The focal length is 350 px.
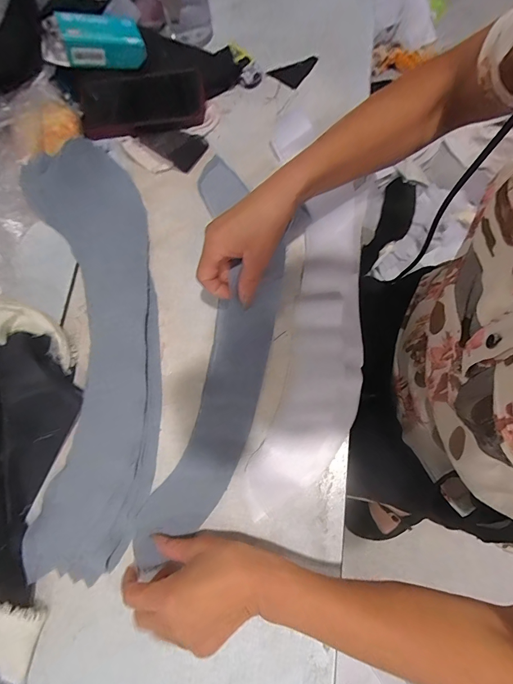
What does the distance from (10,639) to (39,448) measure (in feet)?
0.553

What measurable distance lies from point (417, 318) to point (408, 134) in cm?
19.7

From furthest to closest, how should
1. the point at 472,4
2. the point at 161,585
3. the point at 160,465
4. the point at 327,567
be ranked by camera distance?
the point at 472,4, the point at 160,465, the point at 327,567, the point at 161,585

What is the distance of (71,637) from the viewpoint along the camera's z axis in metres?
0.309

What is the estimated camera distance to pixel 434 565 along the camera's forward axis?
0.681 metres

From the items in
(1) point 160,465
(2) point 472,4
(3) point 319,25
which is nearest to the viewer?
(1) point 160,465

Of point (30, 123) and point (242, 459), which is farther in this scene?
point (30, 123)

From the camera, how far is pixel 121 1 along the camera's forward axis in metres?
0.545

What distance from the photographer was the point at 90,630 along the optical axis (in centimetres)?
31.0

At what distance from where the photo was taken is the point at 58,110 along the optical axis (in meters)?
0.453

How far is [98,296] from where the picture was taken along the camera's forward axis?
16.25 inches

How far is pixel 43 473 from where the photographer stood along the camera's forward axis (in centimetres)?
35.2

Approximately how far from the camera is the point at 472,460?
26.4 cm

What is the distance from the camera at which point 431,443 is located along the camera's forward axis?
0.375 meters

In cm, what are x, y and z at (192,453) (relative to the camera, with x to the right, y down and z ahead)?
(-6.7, 11.9, 35.1)

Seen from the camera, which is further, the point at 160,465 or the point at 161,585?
the point at 160,465

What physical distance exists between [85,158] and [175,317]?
248 mm

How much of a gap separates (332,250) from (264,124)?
0.208 m

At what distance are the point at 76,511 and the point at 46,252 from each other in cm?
31.5

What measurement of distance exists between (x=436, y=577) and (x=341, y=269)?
0.685 metres

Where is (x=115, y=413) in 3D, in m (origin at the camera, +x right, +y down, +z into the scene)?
(-0.149, 0.077, 0.357)

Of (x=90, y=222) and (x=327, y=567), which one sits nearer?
(x=327, y=567)

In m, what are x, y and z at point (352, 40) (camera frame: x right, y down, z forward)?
(0.131, -0.404, 0.508)
